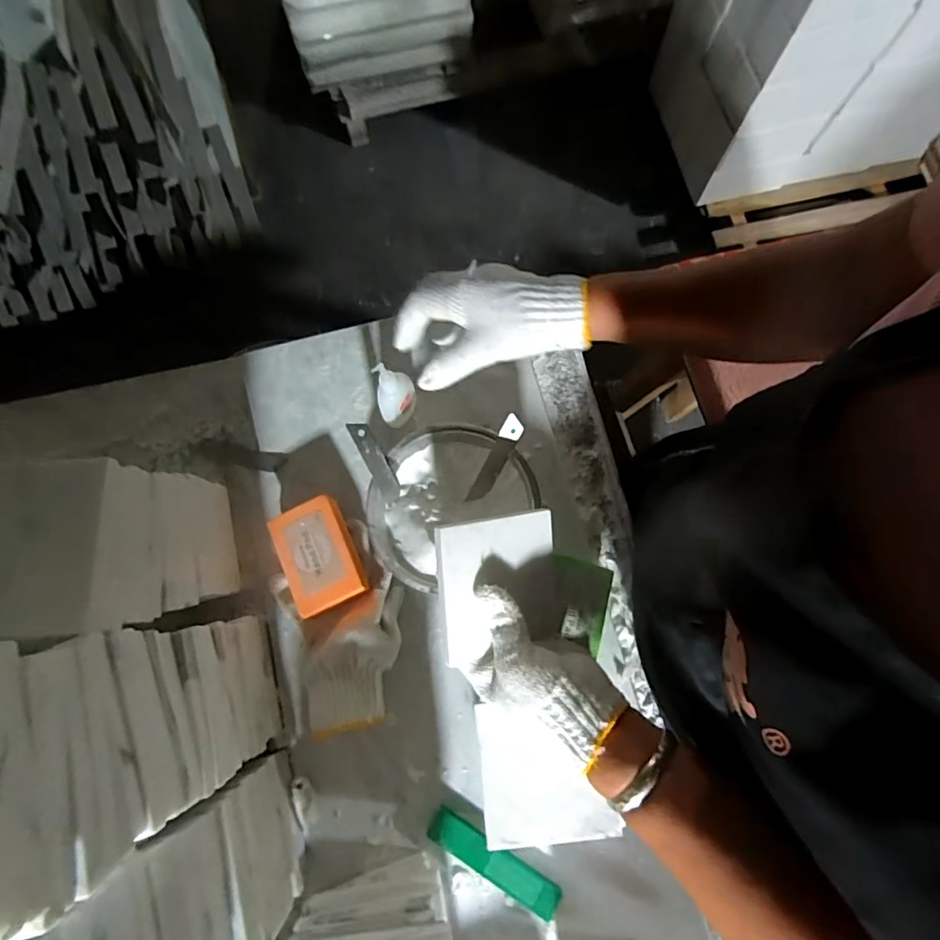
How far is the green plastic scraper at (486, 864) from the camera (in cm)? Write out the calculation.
Opposite edges: (432, 819), (557, 909)
Real size across the view ≈ 12.5 cm
Size in the image = √((557 - 432)² + (909 - 819)²) = 154 px
Focal length ≈ 500 px
Distance = focal length × real size / size in the image = 500 × 12.5 / 154 = 40.6 cm
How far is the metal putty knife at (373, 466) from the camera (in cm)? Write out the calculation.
Opposite edges: (357, 423), (396, 500)
Real size across the view ≈ 7.6 cm
Size in the image = √((396 - 357)² + (500 - 423)²) = 86 px
Distance = focal length × real size / size in the image = 500 × 7.6 / 86 = 44.2 cm
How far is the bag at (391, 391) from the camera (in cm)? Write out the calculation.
Opposite edges: (383, 363), (393, 427)
Real size across the view ≈ 5.9 cm
Size in the image = √((393 - 383)² + (427 - 363)²) = 65 px
Distance = focal length × real size / size in the image = 500 × 5.9 / 65 = 45.4 cm
